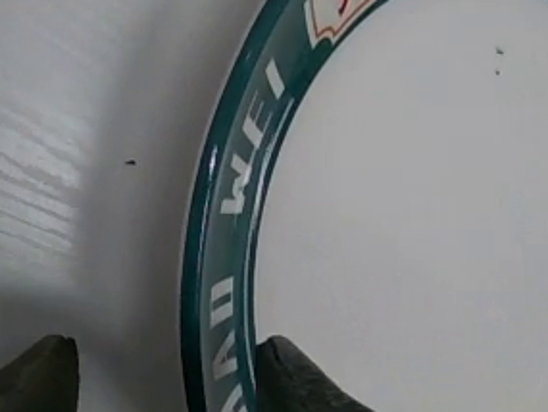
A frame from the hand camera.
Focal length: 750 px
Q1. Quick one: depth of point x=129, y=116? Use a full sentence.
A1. In camera coordinates, point x=129, y=116 has a depth of 14.6 centimeters.

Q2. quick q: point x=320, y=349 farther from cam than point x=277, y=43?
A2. Yep

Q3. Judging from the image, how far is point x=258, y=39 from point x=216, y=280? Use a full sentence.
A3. As the crow flies, point x=258, y=39 to point x=216, y=280 is 4.5 centimeters.

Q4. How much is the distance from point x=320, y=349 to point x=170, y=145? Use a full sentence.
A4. The Euclidean distance from point x=320, y=349 to point x=170, y=145 measures 6.3 centimeters.

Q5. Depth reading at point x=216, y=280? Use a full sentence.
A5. The range from the camera to point x=216, y=280 is 14.3 centimeters.

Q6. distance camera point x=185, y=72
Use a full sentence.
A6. Point x=185, y=72 sits 15.2 centimeters from the camera.

